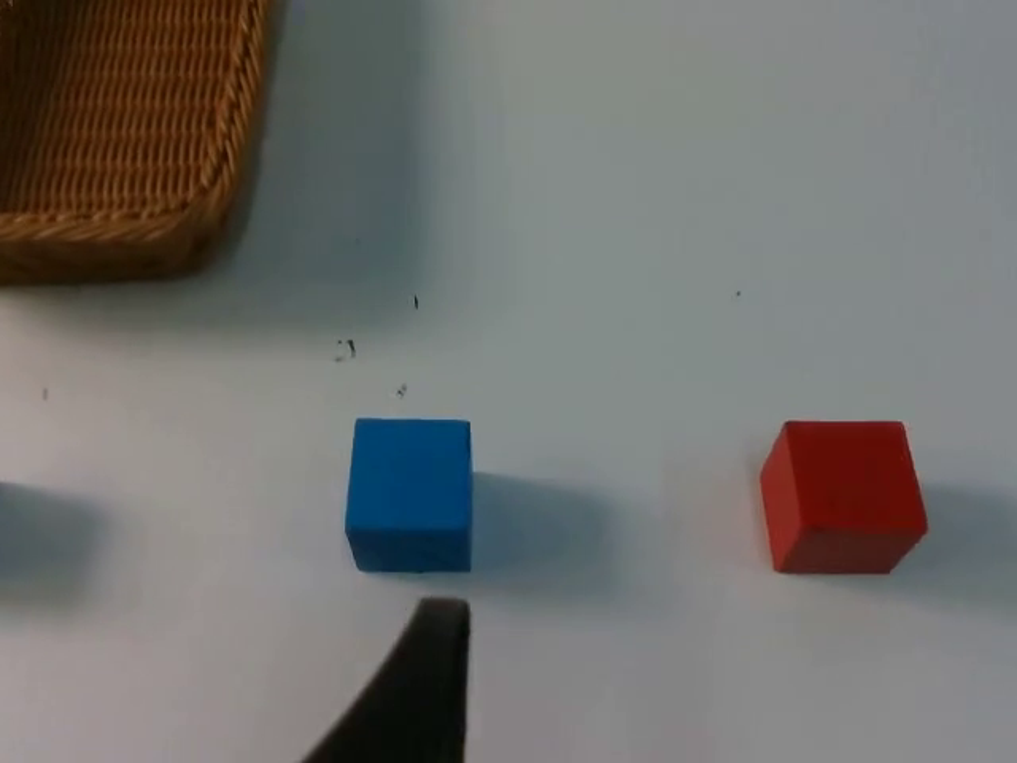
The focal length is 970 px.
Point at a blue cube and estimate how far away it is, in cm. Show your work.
Position in the image: (410, 469)
Endpoints: (408, 420), (408, 571)
Apparent size = 571 - 420 = 151 px
Actual size: about 6.7 cm
Depth = focal length * actual size / apparent size = 970 * 6.7 / 151 = 43.0 cm
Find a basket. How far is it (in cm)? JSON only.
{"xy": [129, 96], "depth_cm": 58.2}
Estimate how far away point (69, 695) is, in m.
0.402
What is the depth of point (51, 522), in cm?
44.2
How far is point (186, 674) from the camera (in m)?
0.406
